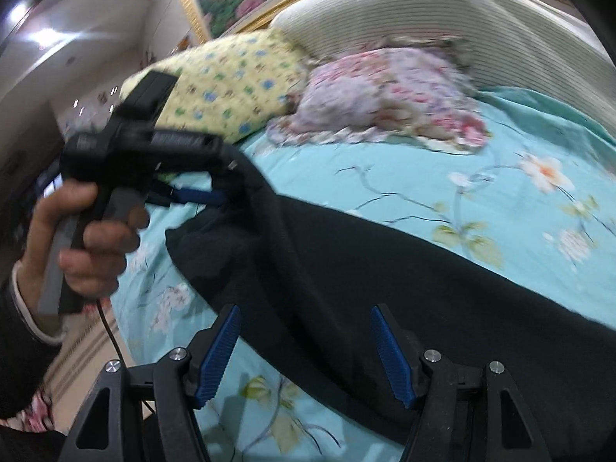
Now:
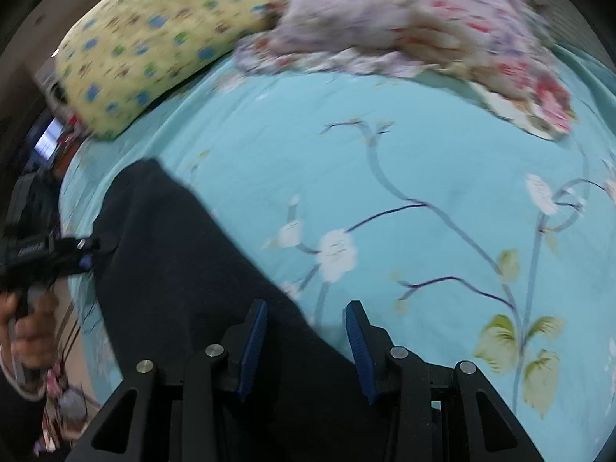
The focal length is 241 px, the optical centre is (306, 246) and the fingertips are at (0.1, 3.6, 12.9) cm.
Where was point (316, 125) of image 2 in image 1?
[330, 171]
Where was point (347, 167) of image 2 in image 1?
[351, 186]
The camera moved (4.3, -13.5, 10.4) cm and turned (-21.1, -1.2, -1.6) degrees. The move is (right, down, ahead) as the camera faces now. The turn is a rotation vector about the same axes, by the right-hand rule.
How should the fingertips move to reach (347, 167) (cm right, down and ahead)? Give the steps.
Match in image 1: (351, 186)
Lens distortion: small
Corrected for the turn = (351, 186) rotated by (21.1, 1.2, 1.6) degrees = (369, 78)
Shift in y = 78 - 167 = -89 px
Pixels from centre = 78 - 246 = -168 px
Depth = (focal length * move down - pixels from centre * move ahead) / shift = (241 * (-13.5) - (-168) * 10.4) / (-89) = (-3253.5 - (-1747.2)) / (-89) = -1506.3 / (-89) = 16.9 cm
Right of the camera: about 3.0 cm
Down from the camera: about -5.8 cm
Offset = (right, down, depth) - fingertips = (3.0, -5.8, 16.9) - (0.1, 3.6, 12.9) = (2.9, -9.4, 4.0) cm
Between the fingers? no
